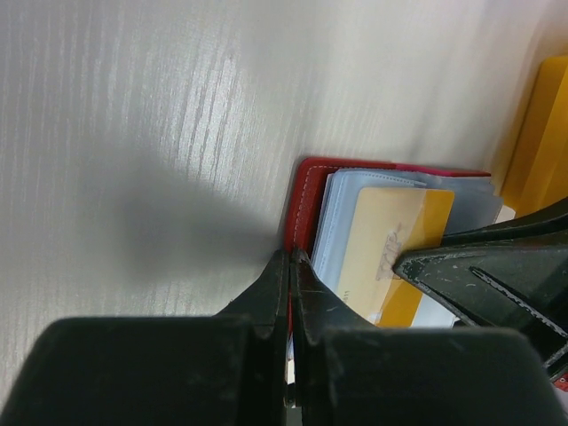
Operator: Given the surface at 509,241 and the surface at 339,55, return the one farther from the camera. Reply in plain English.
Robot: The surface at 509,241 is further.
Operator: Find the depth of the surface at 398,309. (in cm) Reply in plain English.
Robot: Depth: 19.8 centimeters.
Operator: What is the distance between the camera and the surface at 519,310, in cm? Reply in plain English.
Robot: The depth is 16.8 centimeters.
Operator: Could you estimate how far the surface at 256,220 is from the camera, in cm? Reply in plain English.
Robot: Approximately 13.2 centimeters.
